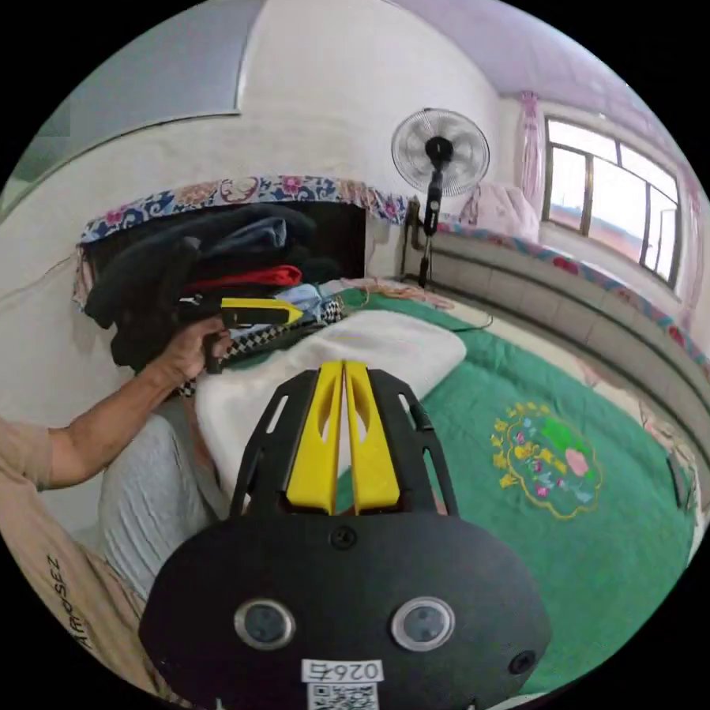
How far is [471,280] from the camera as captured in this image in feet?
4.92

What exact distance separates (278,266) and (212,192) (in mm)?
738

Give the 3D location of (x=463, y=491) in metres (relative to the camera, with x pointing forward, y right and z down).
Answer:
(0.256, 0.156, 0.191)

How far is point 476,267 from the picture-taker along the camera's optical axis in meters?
1.42

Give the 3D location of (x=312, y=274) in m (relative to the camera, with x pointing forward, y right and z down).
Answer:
(0.613, -0.122, -0.234)

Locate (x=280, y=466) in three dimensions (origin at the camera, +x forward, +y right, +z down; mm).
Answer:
(64, -24, 36)

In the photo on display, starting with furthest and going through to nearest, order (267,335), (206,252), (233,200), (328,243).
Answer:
(328,243), (233,200), (267,335), (206,252)

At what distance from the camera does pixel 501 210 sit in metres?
1.91

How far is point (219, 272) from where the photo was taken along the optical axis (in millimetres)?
408

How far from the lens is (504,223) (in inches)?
75.54

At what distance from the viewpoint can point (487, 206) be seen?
6.571 ft

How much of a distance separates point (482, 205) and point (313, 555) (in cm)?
311.1

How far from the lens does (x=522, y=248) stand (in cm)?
111.3

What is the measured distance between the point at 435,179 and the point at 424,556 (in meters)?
1.61

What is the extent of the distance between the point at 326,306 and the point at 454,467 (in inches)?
21.38

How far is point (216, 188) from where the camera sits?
71.9cm

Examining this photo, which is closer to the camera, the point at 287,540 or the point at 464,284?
the point at 287,540

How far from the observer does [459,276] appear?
1.56m

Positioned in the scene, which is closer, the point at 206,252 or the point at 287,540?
the point at 287,540

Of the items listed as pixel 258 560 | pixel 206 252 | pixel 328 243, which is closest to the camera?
pixel 258 560

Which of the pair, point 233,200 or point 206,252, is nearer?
point 206,252

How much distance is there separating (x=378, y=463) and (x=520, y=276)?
167.5cm

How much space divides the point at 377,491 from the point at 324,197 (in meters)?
1.37
